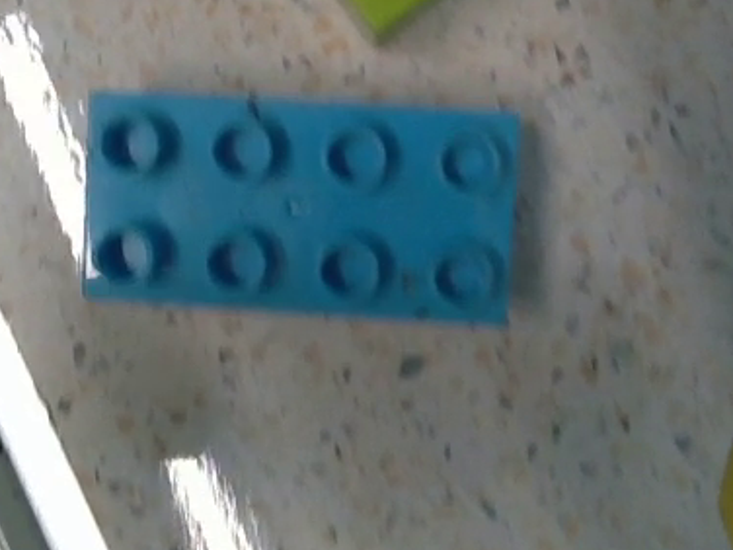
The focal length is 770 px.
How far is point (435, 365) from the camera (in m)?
0.132
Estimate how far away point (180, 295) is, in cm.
11.3
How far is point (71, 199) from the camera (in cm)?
13.3
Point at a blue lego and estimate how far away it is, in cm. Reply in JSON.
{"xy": [227, 201], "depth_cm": 11.3}
